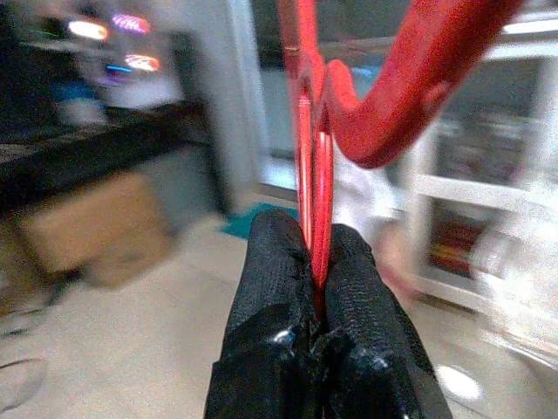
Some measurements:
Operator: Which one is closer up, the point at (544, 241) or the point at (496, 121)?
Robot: The point at (544, 241).
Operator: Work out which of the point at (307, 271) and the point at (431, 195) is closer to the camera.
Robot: The point at (307, 271).
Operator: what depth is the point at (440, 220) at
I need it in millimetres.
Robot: 974 mm.
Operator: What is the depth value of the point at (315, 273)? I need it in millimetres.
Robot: 71 mm.
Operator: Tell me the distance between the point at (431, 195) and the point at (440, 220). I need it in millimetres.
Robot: 101 mm.
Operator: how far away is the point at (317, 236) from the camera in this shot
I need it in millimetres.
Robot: 72 mm.
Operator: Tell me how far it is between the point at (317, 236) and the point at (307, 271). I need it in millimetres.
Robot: 8 mm.
